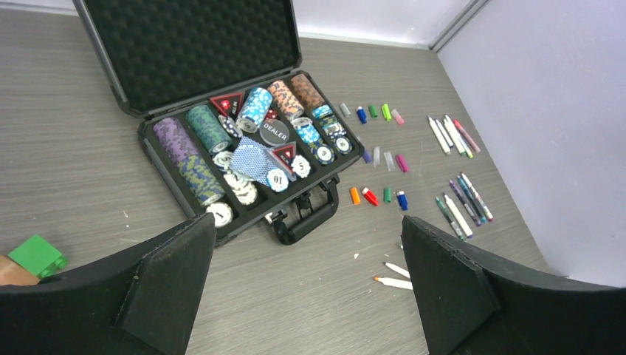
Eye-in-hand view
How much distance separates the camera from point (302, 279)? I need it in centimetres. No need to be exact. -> approx. 51 centimetres
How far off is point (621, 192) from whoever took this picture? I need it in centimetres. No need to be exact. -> approx. 66 centimetres
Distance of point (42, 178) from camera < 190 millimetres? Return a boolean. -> false
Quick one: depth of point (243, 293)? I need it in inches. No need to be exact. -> approx. 18 inches
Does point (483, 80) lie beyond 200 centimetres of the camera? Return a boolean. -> false
